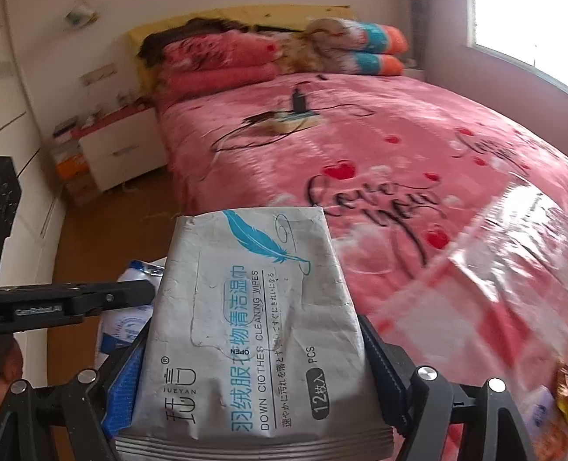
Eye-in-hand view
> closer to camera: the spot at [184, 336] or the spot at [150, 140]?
That's the spot at [184, 336].
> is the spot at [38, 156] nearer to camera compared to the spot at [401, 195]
no
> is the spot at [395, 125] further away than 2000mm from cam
no
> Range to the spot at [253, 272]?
It's roughly 113mm from the lens.
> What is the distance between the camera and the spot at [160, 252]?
Maybe 1058mm.
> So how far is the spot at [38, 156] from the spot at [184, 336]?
It's about 2008mm.
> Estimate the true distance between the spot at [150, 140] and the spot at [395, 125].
I'd say 1351mm.
